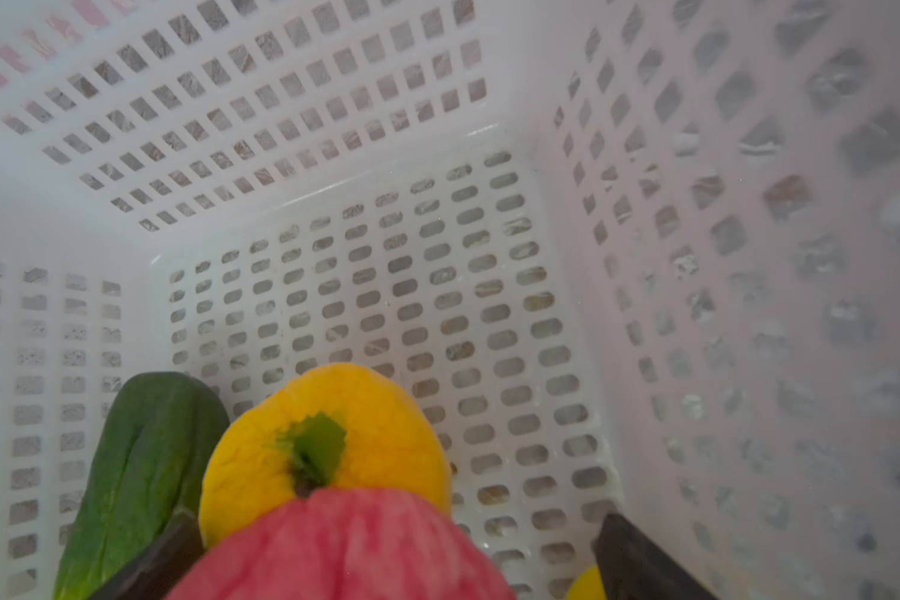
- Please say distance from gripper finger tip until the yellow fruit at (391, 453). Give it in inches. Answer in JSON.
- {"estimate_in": 0.7}
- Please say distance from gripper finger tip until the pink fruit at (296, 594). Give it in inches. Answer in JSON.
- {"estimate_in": 1.4}
